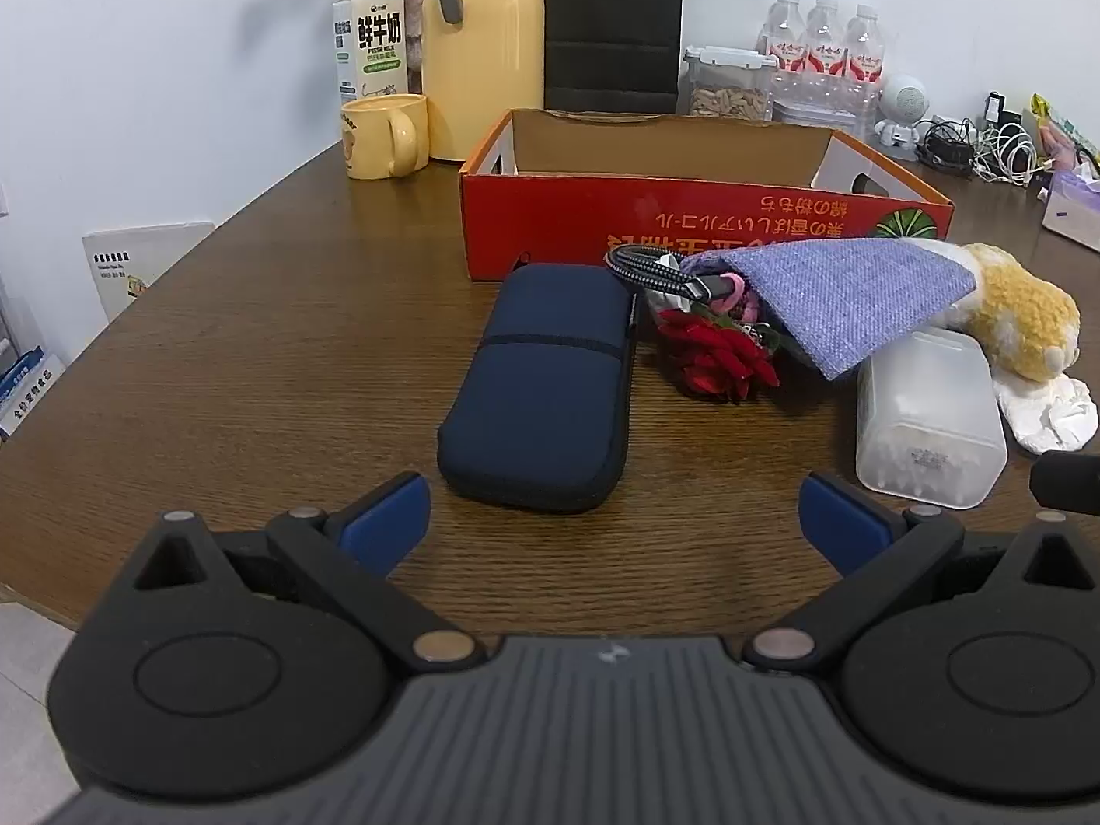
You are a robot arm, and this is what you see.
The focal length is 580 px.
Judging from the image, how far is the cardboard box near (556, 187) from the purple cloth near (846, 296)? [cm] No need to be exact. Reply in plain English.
A straight line from the cardboard box near (556, 187) to the purple cloth near (846, 296) would be 18 cm long.
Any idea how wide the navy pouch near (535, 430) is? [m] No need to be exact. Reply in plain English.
The estimated width of the navy pouch near (535, 430) is 0.07 m.
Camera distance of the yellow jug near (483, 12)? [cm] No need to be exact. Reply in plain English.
The z-distance from the camera to the yellow jug near (483, 12) is 52 cm.
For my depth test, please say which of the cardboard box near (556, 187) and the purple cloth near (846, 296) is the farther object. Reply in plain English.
Ranking the cardboard box near (556, 187) and the purple cloth near (846, 296) by depth, the farther comes out as the cardboard box.
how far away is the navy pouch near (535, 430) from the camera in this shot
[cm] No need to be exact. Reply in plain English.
The depth of the navy pouch near (535, 430) is 22 cm.
